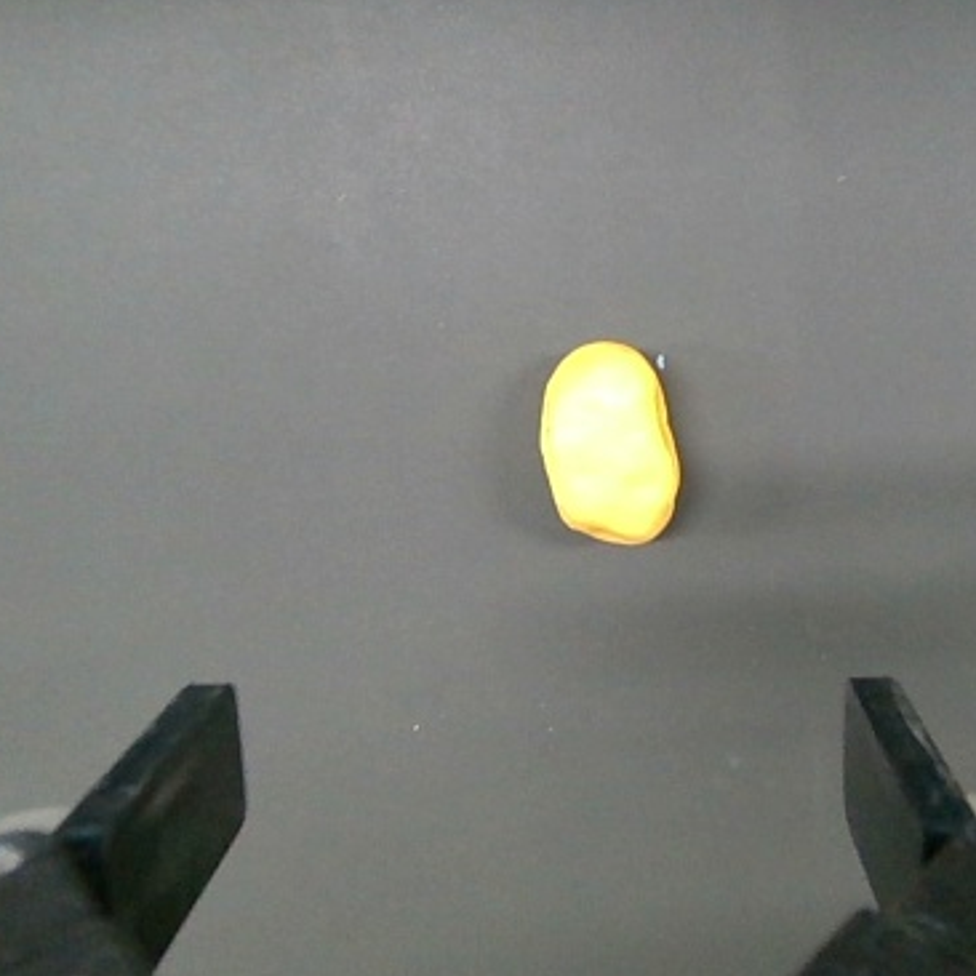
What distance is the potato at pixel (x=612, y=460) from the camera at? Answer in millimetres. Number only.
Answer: 453
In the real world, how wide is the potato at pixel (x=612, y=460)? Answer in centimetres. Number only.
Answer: 5.8
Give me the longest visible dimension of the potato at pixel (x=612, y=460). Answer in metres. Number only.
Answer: 0.089
